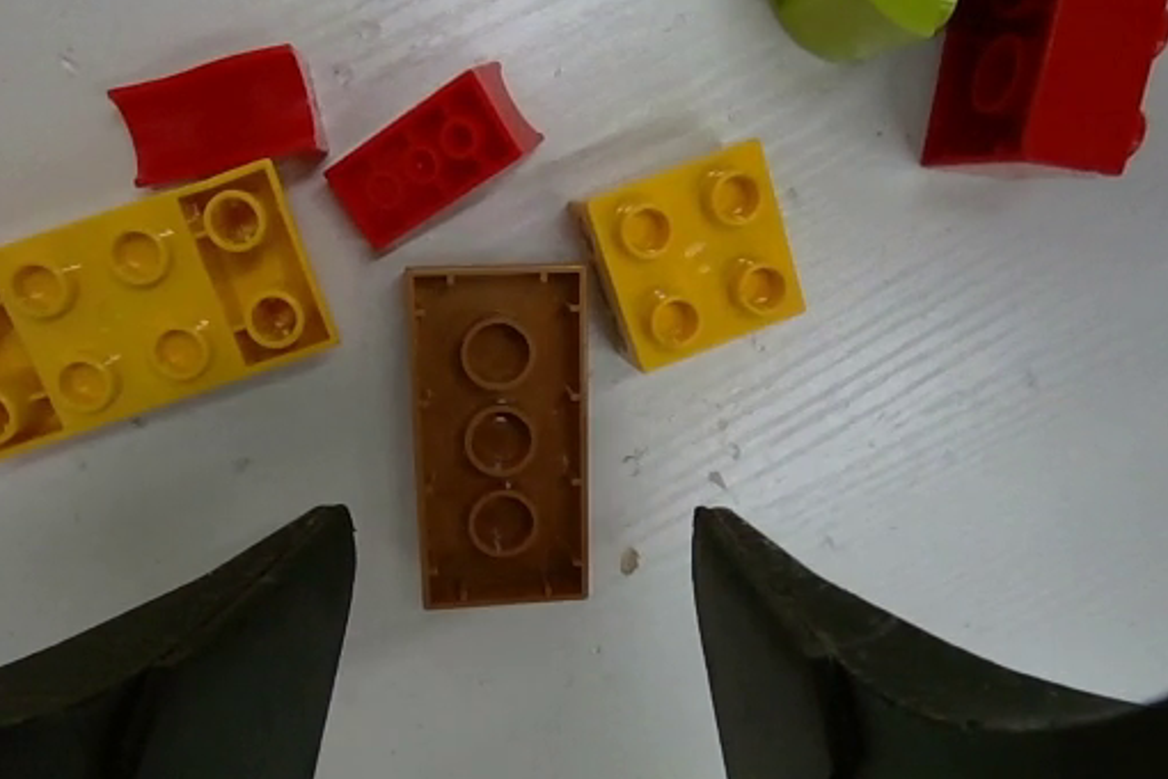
**Could a parallel gripper set to 1.8cm close around the yellow brick at pixel 690,244? Format: JSON**
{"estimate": false}

